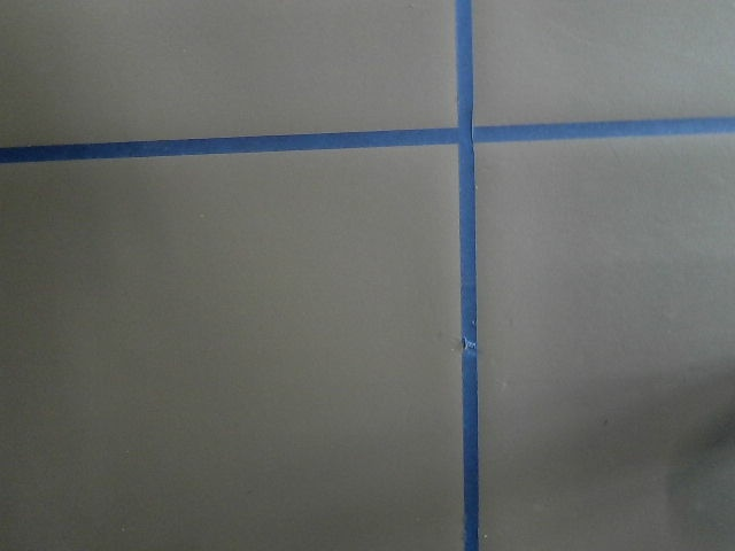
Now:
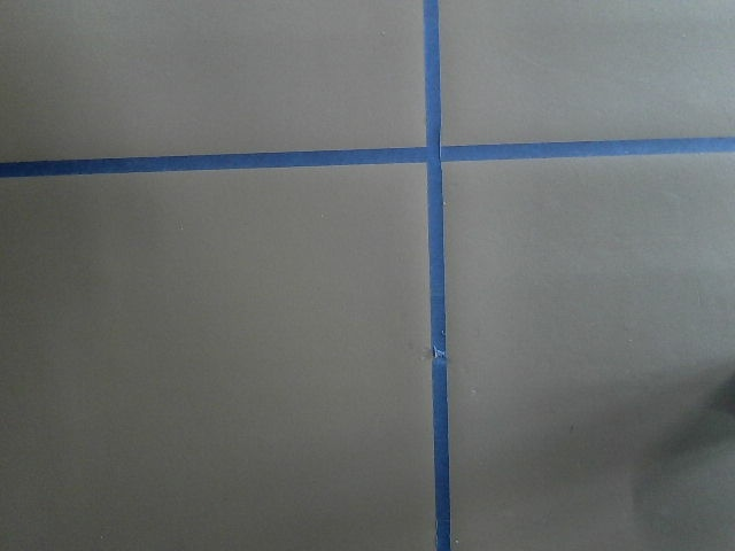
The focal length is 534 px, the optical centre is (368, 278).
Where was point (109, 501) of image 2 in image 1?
[130, 494]
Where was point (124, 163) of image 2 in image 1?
[139, 146]
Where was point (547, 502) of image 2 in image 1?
[579, 496]
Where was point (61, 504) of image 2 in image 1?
[81, 498]
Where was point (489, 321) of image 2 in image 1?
[522, 312]
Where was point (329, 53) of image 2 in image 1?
[354, 27]
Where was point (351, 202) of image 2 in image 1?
[378, 187]
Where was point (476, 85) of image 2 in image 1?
[510, 61]
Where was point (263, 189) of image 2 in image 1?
[285, 174]
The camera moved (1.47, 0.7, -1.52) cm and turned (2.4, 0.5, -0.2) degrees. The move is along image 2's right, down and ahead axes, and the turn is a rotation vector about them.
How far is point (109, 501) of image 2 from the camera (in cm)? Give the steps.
Same point in image 1: (130, 494)
Lens distortion: small
With the camera's turn undone = (130, 494) rotated by (-2.4, -0.5, 0.2) degrees = (119, 521)
Parallax in y = 521 − 501 = 20 px
Pixels from centre = 521 − 278 = 243 px
Depth = (focal length × move down − pixels from centre × move ahead) ÷ parallax = (534 × 0.7 − 243 × (-1.52)) ÷ 20 = (373.8 − (-369.36)) ÷ 20 = 743.16 ÷ 20 = 37.2 cm
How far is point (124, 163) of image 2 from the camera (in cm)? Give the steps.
Same point in image 1: (139, 146)
Lens distortion: small
With the camera's turn undone = (139, 146) rotated by (-2.4, -0.5, 0.2) degrees = (136, 168)
Parallax in x = 136 − 124 = 12 px
Pixels from centre = 136 − 368 = -232 px
Depth = (focal length × move right − pixels from centre × move ahead) ÷ parallax = (534 × 1.47 − (-232) × (-1.52)) ÷ 12 = (784.98 − 352.64) ÷ 12 = 432.34 ÷ 12 = 36.0 cm
